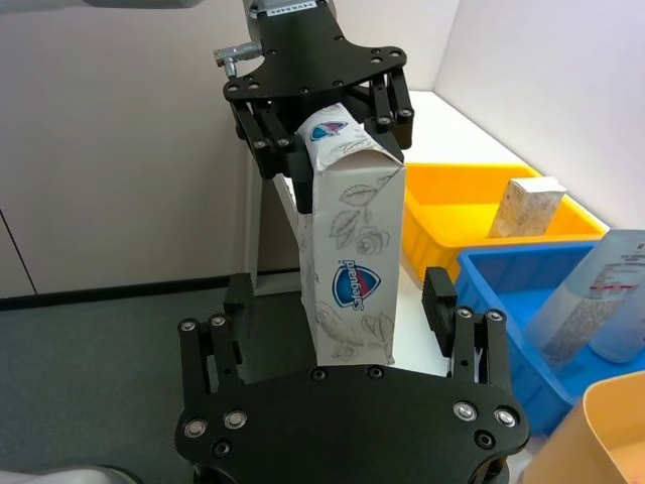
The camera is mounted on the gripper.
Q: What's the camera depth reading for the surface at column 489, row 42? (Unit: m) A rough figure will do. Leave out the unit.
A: 0.85
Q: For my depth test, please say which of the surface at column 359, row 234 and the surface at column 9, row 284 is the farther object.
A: surface at column 9, row 284
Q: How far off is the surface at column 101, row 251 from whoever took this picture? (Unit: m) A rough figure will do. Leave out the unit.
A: 1.15
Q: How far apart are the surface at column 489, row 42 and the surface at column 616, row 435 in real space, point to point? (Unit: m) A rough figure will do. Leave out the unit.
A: 0.79
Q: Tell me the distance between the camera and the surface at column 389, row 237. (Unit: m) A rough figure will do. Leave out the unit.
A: 0.15
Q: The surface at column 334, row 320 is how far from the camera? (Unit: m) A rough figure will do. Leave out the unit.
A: 0.16
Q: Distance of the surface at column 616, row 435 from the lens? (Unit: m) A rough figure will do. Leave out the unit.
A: 0.34
